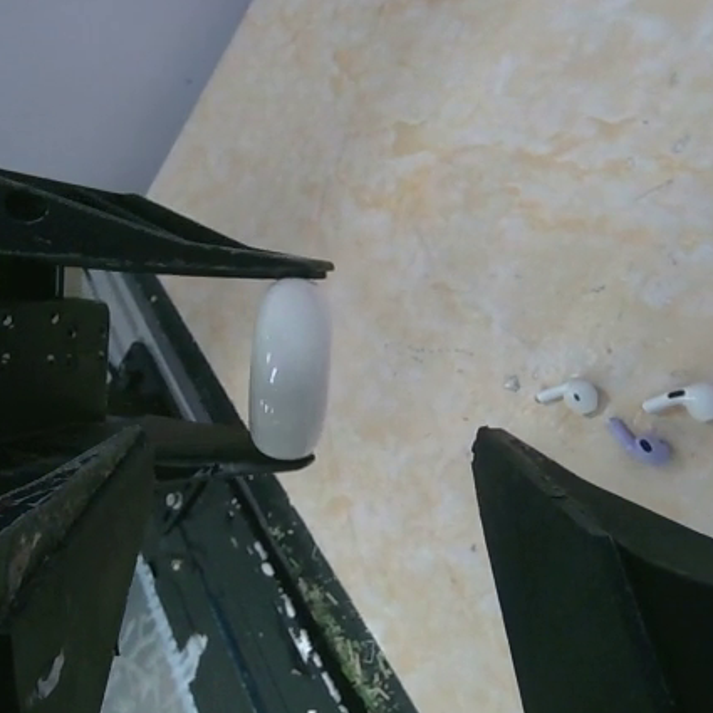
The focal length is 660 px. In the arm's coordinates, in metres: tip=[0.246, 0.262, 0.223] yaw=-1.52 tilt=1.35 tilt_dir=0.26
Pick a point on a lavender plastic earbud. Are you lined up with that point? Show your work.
Lavender plastic earbud: pixel (648, 450)
Where the gripper would land if lowered straight down: (641, 531)
Offset right in the image ~ 0.014 m
Offset up in the image ~ 0.032 m
Image right, in the arm's axes = (cos(yaw), sin(yaw)) = (cos(-1.52), sin(-1.52)) = (0.051, -0.999)
Image up, in the arm's axes = (-sin(yaw), cos(yaw)) = (0.999, 0.051)
Move = offset right * image right + offset up * image up = 0.014 * (0.051, -0.999) + 0.032 * (0.999, 0.051) = (0.033, -0.012) m
Target = tip + move = (0.246, 0.262) + (0.033, -0.012) = (0.279, 0.250) m
Length of the move = sqrt(0.033**2 + (-0.012)**2) = 0.035 m
Lined up (within 0.02 m)? 0.035 >= 0.02, so no
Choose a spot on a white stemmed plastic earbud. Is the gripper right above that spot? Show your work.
White stemmed plastic earbud: pixel (700, 400)
Where the gripper would land if lowered straight down: (641, 531)
Offset right in the image ~ 0.039 m
Offset up in the image ~ 0.050 m
Image right, in the arm's axes = (cos(yaw), sin(yaw)) = (cos(-1.52), sin(-1.52)) = (0.051, -0.999)
Image up, in the arm's axes = (-sin(yaw), cos(yaw)) = (0.999, 0.051)
Move = offset right * image right + offset up * image up = 0.039 * (0.051, -0.999) + 0.050 * (0.999, 0.051) = (0.052, -0.036) m
Target = tip + move = (0.246, 0.262) + (0.052, -0.036) = (0.298, 0.226) m
Length of the move = sqrt(0.052**2 + (-0.036)**2) = 0.063 m
Lined up (within 0.02 m)? 0.063 >= 0.02, so no
